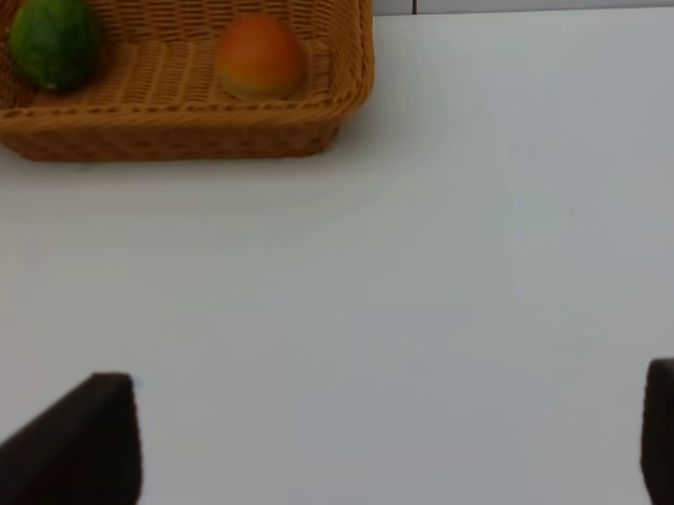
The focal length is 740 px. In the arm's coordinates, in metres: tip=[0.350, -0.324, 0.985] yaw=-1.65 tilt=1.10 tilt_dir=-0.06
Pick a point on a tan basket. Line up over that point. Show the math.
Tan basket: at (172, 131)
Spot straight below the gripper: below the image
Offset right in the image: about -0.143 m
Offset up in the image: about 0.318 m
Image right, in the arm's axes = (cos(yaw), sin(yaw)) = (cos(-1.65), sin(-1.65)) = (-0.079, -0.997)
Image up, in the arm's axes = (-sin(yaw), cos(yaw)) = (0.997, -0.079)
Move = offset right * image right + offset up * image up = -0.143 * (-0.079, -0.997) + 0.318 * (0.997, -0.079) = (0.328, 0.117) m
New position = tip + move = (0.350, -0.324) + (0.328, 0.117) = (0.678, -0.207) m
Distance to move = sqrt(0.328^2 + 0.117^2) = 0.348 m
Lined up to begin with (within 0.02 m)? 0.348 >= 0.02, so no
